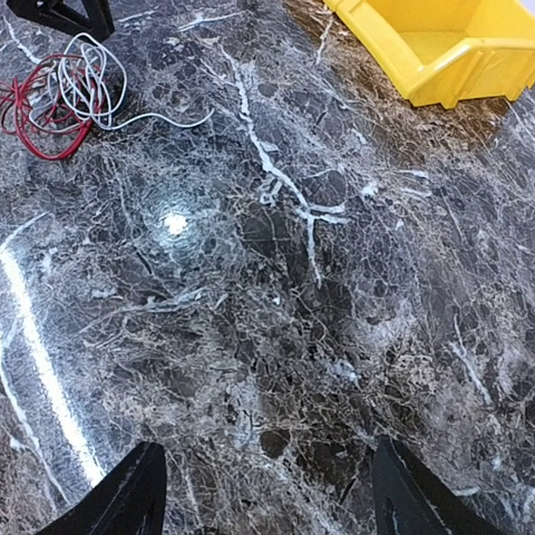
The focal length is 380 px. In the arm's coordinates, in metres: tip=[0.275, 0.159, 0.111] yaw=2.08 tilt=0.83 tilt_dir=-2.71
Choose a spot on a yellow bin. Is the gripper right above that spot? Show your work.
Yellow bin: pixel (509, 49)
Where the gripper would land: (255, 438)
Gap right in the image ≈ 0.187 m
Gap up in the image ≈ 0.248 m
Image right, in the arm's axes = (cos(yaw), sin(yaw)) = (cos(2.08), sin(2.08)) = (-0.487, 0.873)
Image up, in the arm's axes = (-sin(yaw), cos(yaw)) = (-0.873, -0.487)
Move = gap right · image right + gap up · image up = 0.187 · (-0.487, 0.873) + 0.248 · (-0.873, -0.487) = (-0.308, 0.042) m
Target = tip + move = (0.275, 0.159) + (-0.308, 0.042) = (-0.033, 0.201) m
Distance to move = √((-0.308)² + 0.042²) = 0.311 m
Lined up (within 0.02 m)? 0.311 ≥ 0.02, so no
